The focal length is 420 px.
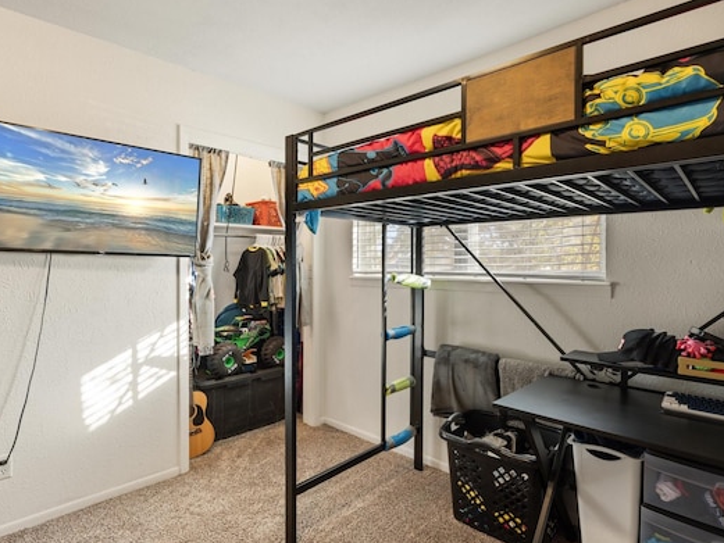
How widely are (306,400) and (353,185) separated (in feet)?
7.47

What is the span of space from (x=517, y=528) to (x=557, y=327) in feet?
3.20

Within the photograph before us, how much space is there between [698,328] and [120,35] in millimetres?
3132

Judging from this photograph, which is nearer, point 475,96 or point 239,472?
point 475,96

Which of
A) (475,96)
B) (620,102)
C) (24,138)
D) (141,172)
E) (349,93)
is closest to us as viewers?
(620,102)

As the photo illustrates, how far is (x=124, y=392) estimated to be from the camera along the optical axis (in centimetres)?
237

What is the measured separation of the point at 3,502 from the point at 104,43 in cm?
242

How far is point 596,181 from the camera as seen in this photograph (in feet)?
4.66

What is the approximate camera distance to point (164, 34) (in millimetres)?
2168

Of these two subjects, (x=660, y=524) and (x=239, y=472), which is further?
(x=239, y=472)

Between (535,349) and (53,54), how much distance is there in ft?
9.75

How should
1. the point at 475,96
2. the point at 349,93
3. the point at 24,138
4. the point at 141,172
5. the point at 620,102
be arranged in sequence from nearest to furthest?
the point at 620,102
the point at 475,96
the point at 24,138
the point at 141,172
the point at 349,93

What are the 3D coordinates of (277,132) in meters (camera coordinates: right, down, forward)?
(-0.64, -1.04, 3.09)

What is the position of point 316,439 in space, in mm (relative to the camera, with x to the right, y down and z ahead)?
(-349, 1249, 3124)

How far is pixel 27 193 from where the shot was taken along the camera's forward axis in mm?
1925

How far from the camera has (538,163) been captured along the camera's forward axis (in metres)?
1.22

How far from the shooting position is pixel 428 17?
6.82 feet

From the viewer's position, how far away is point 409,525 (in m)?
2.11

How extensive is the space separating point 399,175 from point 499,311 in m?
1.26

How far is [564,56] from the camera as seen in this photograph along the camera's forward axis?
45.4 inches

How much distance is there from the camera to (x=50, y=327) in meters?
2.09

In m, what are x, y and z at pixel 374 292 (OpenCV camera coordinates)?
(0.08, 0.15, 3.08)
